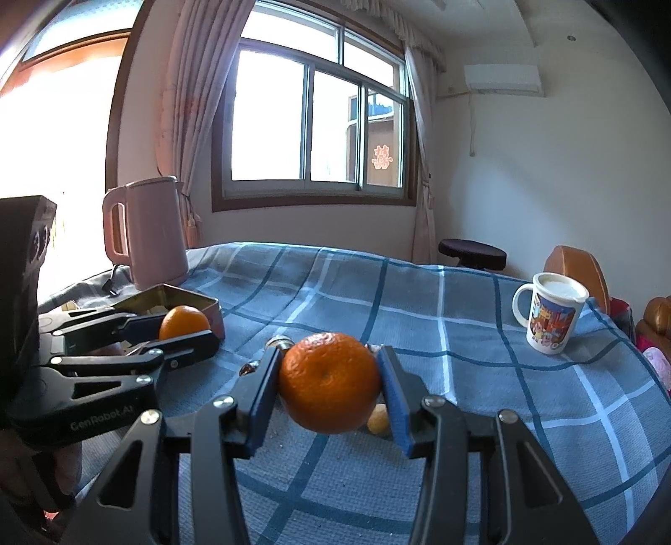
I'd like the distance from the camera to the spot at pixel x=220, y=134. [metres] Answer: 1.043 m
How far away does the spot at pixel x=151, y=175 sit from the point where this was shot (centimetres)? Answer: 89.4 cm
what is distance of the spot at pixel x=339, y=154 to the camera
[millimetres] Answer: 1720 mm
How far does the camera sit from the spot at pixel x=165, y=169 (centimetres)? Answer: 89.0 cm
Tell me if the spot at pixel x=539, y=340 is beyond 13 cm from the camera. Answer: yes
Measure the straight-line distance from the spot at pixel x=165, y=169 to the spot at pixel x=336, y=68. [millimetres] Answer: 1367 mm
